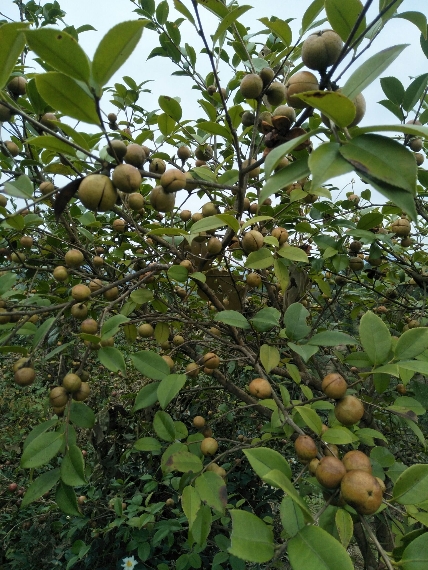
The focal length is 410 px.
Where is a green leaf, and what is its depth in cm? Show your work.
Position in the image: (116, 49)
Edge pixels: (94, 80), (137, 20)
Size in pixels = √((137 − 94)² + (80 − 20)²) = 74 px
Physical size ≈ 5.2 cm
Depth = focal length × physical size ÷ size in pixels = 410 × 5.2 ÷ 74 = 28.8 cm
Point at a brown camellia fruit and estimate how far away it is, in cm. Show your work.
Position in the image: (361, 491)
Edge pixels: (347, 472), (375, 511)
Size in pixels = √((375 − 347)² + (511 − 472)²) = 48 px
Physical size ≈ 3.7 cm
Depth = focal length × physical size ÷ size in pixels = 410 × 3.7 ÷ 48 = 31.6 cm
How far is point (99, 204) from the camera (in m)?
0.330
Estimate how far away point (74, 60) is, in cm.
29.3
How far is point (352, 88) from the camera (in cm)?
29.9
